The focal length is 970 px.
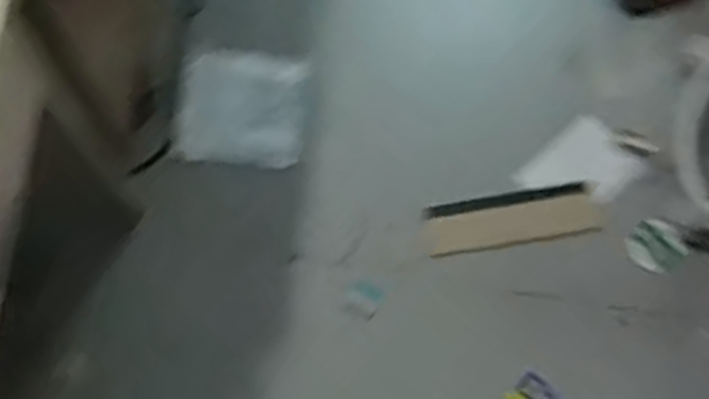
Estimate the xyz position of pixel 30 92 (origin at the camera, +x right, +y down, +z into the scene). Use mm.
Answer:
(-278, -93, 813)

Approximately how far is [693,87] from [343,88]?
457mm

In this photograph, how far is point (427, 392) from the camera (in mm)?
1302

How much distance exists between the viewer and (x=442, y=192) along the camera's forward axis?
135.1 cm

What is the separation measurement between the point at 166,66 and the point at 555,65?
1.738ft

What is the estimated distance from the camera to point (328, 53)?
4.460ft

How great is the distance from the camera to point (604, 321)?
52.04 inches

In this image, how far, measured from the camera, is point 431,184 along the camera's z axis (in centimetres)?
135.0

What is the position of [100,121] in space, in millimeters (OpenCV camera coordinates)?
(-257, -80, 967)

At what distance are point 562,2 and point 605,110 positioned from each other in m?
0.160

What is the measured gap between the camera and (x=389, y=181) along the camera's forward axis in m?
1.345

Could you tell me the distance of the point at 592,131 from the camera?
136.8 centimetres

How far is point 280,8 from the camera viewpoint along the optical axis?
1.332 metres

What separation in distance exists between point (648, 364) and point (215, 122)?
0.652m

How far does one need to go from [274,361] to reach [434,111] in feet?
1.340

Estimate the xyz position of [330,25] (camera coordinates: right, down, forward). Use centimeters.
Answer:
(-3.5, -24.0, 136.2)

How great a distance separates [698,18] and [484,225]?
1.308 feet

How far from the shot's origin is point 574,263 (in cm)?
133.6
